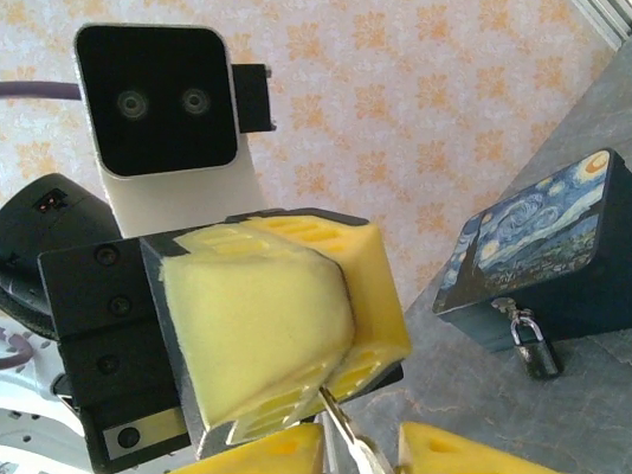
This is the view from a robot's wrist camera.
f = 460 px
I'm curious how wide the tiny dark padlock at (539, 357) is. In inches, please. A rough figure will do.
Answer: Maybe 1 in.
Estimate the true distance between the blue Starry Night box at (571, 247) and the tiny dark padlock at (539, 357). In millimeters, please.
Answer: About 96 mm apart.
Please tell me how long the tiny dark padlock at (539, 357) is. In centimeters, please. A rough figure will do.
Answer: I'd guess 6 cm.
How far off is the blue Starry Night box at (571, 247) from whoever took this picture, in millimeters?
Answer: Approximately 330 mm.
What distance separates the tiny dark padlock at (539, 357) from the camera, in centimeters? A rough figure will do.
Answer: 37 cm from the camera.
